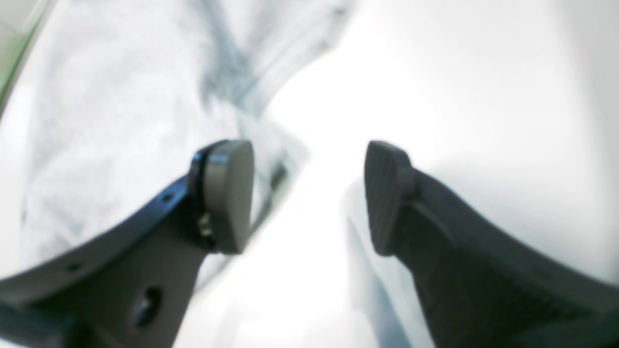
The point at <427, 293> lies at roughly 0.074 metres from the camera.
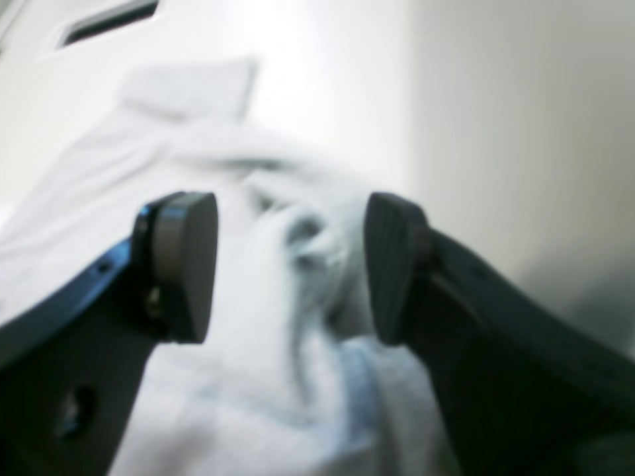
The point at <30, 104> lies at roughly 0.468 metres from the camera.
